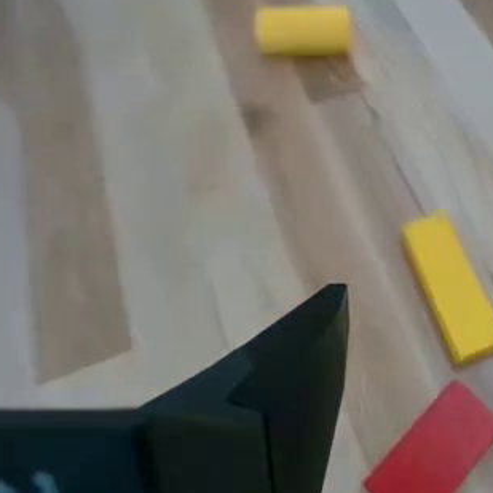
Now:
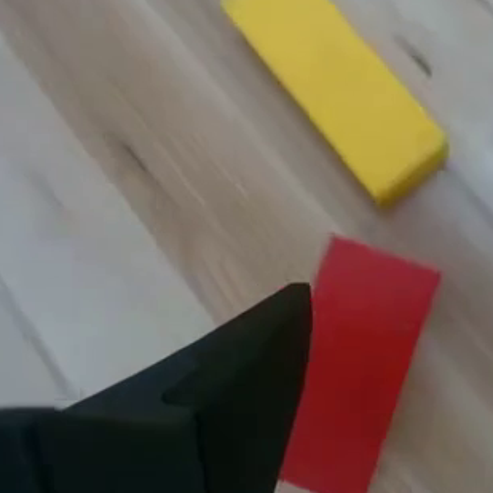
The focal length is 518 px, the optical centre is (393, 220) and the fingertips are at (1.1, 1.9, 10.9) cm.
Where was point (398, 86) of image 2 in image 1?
[487, 303]
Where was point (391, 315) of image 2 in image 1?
[462, 433]
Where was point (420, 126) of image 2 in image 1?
out of view
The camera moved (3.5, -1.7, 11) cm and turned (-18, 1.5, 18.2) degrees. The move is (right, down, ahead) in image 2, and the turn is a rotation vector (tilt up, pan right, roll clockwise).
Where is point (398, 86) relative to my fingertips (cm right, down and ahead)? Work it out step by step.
Same point in image 1: (487, 303)
Lens distortion: small
Without the rotation = (487, 303) rotated by (18, -1.5, -18.2) degrees = (469, 110)
Shift in x = 469 - 398 = 71 px
Pixels from centre = 469 - 393 = 76 px
Depth = (focal length · move right - pixels from centre · move ahead) / shift = (518 · 3.5 - 76 · 11) / 71 = (1813 - 836) / 71 = 977 / 71 = 13.8 cm
Right of the camera = (x - centre x) · depth / focal length = (398 - 393) · 13.8 / 518 = 0.1 cm
Down from the camera = (y - centre y) · depth / focal length = (86 - 220) · 13.8 / 518 = -3.6 cm
From the fingertips = (right, down, depth) - fingertips = (0.1, -3.6, 13.8) - (1.1, 1.9, 10.9) = (-1.0, -5.5, 2.9) cm
Between the fingers? no
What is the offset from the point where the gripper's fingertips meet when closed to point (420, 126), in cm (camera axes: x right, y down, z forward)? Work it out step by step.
Same point in image 1: out of view, so can't triangulate
Depth ≈ 13.1 cm
Right of the camera = (x - centre x) · depth / focal length = (420 - 393) · 13.1 / 518 = 0.7 cm
Down from the camera = (y - centre y) · depth / focal length = (126 - 220) · 13.1 / 518 = -2.4 cm
From the fingertips = (right, down, depth) - fingertips = (0.7, -2.4, 13.1) - (1.1, 1.9, 10.9) = (-0.4, -4.3, 2.2) cm
Between the fingers? no
